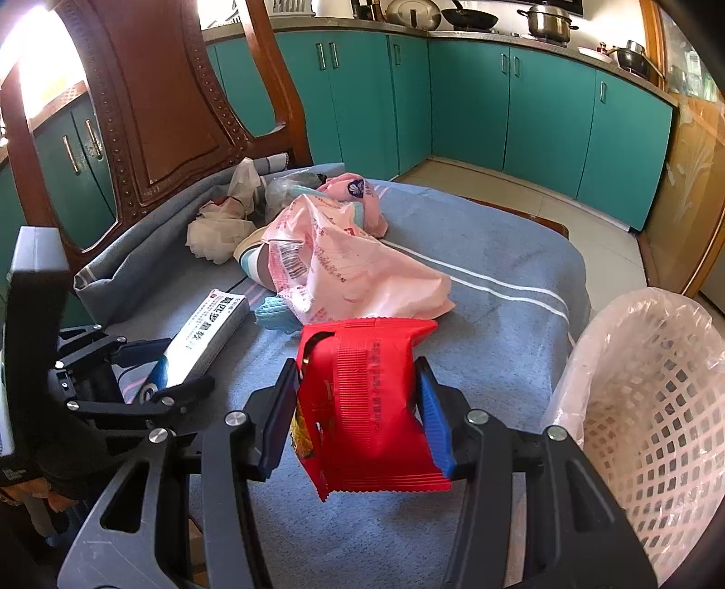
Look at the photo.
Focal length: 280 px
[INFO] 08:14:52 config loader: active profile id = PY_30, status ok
Query: Which of the spot at (235, 155) and the spot at (176, 292) is at the front, depth-wise?
Result: spot at (176, 292)
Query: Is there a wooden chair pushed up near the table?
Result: Yes, a wooden chair stands at the left side of the table.
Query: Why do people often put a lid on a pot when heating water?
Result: A lid keeps heat in, so the water boils sooner.
Query: I'd like to know how much farther the pink plastic bag at (344, 267) is than the red snack wrapper at (366, 398) from where the camera is. (in millimeters) Roughly is fine.
Result: 63
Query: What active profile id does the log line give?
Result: The active profile id is PY_30.
Query: How far do you reckon the spot at (168, 278) is from the red snack wrapper at (366, 398) in millimeters? Roughly is fine.
Result: 300
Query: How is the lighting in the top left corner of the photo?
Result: Very bright and washed out.
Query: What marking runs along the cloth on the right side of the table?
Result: Two thin white lines run across the cloth.
